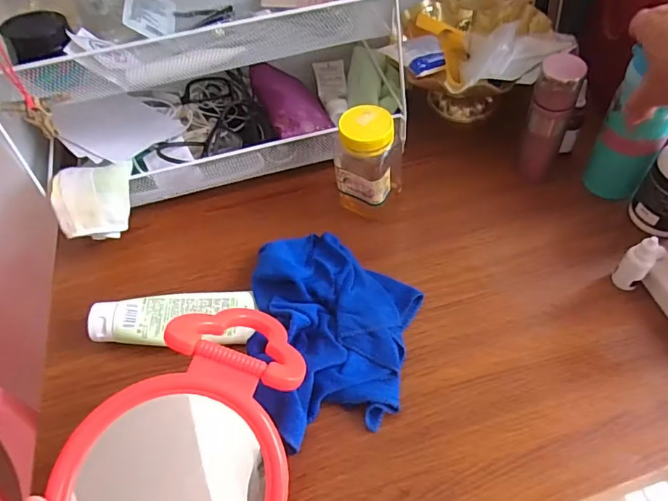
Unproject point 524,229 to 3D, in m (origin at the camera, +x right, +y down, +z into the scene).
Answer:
(0.217, -0.024, 0.525)

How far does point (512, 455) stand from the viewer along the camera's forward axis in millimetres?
383

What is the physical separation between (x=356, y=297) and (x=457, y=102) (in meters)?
0.321

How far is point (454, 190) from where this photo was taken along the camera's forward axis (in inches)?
22.09

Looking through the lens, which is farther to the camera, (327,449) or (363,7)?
(363,7)

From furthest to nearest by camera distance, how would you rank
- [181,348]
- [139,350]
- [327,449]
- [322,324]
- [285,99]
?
[285,99]
[139,350]
[322,324]
[327,449]
[181,348]

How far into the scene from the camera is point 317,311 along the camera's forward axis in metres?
0.456

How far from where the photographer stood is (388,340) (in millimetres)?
435

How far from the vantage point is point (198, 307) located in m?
0.481

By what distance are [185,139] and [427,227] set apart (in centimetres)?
30.6

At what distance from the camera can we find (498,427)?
39.7 centimetres

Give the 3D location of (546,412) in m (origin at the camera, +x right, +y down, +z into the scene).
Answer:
(0.185, 0.141, 0.401)

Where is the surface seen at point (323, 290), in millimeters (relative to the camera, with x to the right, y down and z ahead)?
(-10, 39, 464)

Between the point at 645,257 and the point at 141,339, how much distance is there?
47.4 cm

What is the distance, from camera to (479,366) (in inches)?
16.90

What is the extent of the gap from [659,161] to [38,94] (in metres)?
0.593

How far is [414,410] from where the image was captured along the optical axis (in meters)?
0.412

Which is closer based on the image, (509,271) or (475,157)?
(509,271)

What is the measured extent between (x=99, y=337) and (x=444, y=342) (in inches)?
12.64

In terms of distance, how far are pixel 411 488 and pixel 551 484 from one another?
0.365ft

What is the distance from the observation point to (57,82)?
0.464 meters

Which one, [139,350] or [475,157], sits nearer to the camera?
[139,350]

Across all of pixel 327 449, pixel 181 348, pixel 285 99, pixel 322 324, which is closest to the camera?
pixel 181 348
